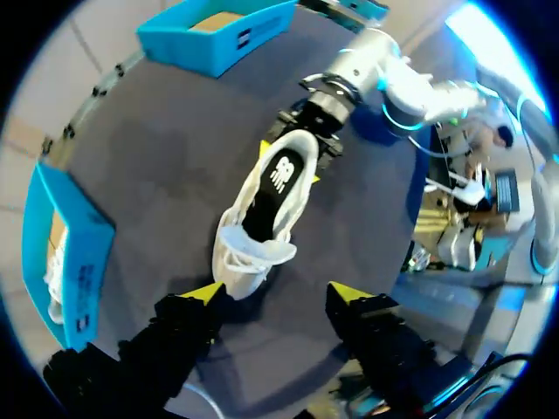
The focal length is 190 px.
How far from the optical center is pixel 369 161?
0.395 meters

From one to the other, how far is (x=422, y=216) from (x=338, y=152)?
1694mm

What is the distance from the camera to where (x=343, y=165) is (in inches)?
14.97

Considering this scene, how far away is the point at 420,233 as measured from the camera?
137.3 cm

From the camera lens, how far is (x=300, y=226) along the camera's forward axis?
353mm

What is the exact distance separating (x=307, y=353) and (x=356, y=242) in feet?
0.929

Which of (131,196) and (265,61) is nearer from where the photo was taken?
(131,196)

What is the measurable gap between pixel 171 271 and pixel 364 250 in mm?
406

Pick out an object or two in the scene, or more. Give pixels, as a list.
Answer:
- shoe [266, 210]

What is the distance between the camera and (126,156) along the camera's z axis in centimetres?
29.1

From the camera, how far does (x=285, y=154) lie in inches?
12.38

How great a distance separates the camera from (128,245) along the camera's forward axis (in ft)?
0.932

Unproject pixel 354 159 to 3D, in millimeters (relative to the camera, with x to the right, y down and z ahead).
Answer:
(175, -125, 387)

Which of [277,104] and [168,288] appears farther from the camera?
[277,104]

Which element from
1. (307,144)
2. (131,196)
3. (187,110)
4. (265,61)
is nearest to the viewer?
(307,144)

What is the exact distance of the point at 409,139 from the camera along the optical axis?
1.427 feet

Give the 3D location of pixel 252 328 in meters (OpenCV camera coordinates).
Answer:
(-0.051, 0.233, 0.321)

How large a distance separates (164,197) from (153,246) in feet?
0.323
